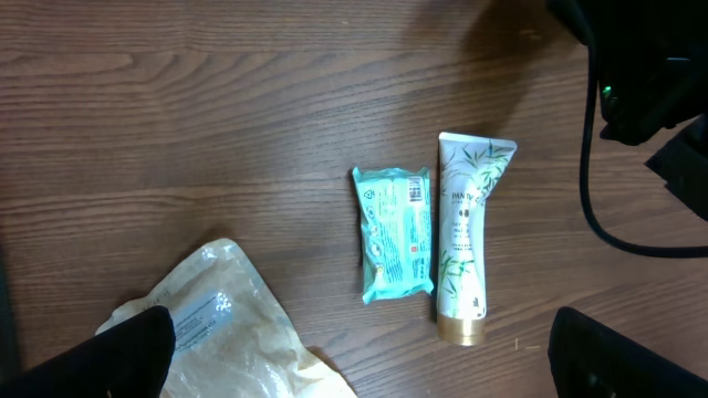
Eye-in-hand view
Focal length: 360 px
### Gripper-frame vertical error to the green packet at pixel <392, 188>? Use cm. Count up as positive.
-7.0

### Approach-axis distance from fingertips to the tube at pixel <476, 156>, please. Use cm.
27.2

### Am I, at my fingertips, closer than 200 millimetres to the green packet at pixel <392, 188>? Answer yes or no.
no

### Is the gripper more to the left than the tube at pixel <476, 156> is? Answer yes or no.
yes

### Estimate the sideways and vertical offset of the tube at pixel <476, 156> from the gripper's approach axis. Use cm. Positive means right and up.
(12.0, -4.7)

